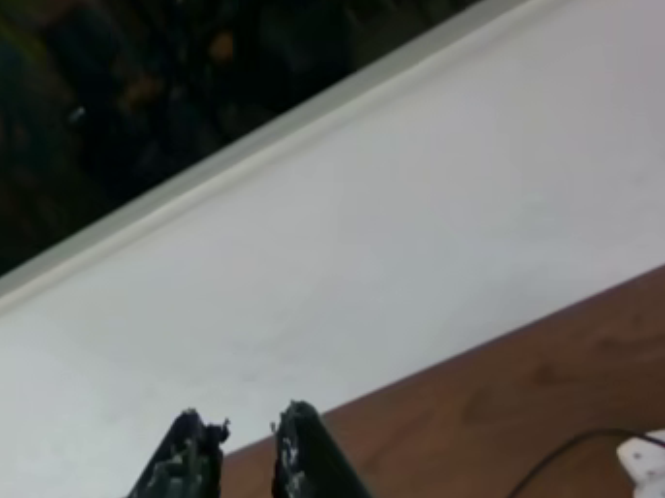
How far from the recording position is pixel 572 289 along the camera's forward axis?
0.818 metres

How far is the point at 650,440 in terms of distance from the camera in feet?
2.102

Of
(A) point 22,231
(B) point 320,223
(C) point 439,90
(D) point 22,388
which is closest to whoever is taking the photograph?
(C) point 439,90

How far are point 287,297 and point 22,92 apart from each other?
0.426 metres

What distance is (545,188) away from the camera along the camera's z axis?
29.02 inches

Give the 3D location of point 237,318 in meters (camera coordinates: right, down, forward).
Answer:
(-0.117, 0.084, 0.757)

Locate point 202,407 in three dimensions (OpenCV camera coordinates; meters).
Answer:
(-0.173, 0.210, 0.822)

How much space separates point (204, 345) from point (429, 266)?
287 mm

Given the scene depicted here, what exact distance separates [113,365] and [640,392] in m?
0.589

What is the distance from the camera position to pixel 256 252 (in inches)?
28.17

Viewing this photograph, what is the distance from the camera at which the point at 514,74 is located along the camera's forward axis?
0.660 metres

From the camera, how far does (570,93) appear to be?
68.3 centimetres

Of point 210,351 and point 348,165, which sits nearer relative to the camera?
point 348,165

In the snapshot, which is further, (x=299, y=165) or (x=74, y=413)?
(x=74, y=413)

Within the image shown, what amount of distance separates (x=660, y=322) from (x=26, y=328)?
2.388 feet

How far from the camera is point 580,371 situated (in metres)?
0.756

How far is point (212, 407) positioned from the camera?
0.825 m

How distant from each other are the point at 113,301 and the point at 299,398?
0.918ft

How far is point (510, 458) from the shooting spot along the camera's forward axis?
2.321 feet

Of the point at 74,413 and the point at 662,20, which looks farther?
the point at 74,413

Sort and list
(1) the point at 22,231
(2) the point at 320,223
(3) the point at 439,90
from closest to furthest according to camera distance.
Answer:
(3) the point at 439,90, (2) the point at 320,223, (1) the point at 22,231

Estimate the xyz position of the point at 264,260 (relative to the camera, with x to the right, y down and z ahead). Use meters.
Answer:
(-0.080, 0.013, 0.722)

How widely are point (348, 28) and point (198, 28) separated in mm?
194
